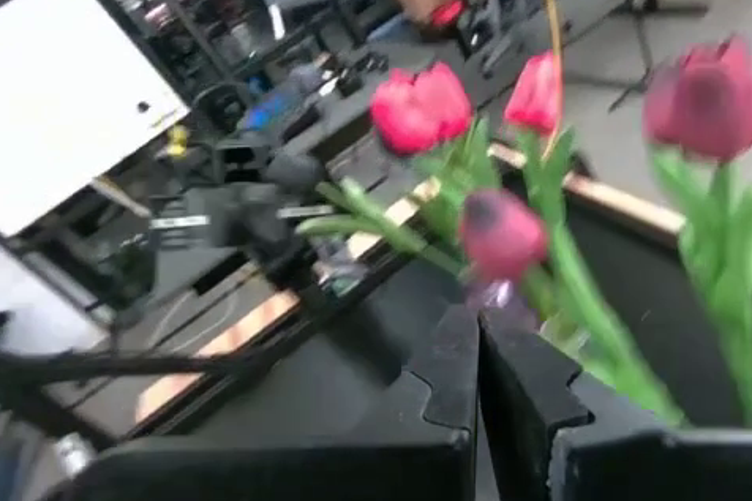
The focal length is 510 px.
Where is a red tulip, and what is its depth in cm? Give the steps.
Location: (705, 101)
Edges: (692, 50), (714, 158)
Apparent span = √((714 - 692)² + (158 - 50)²) = 110 px
Actual span ≈ 4.1 cm
Distance from the camera = focal length · actual span / apparent span = 510 · 4.1 / 110 = 19.0 cm
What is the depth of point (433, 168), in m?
0.363
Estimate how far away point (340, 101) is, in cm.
114.1
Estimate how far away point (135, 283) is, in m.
3.454
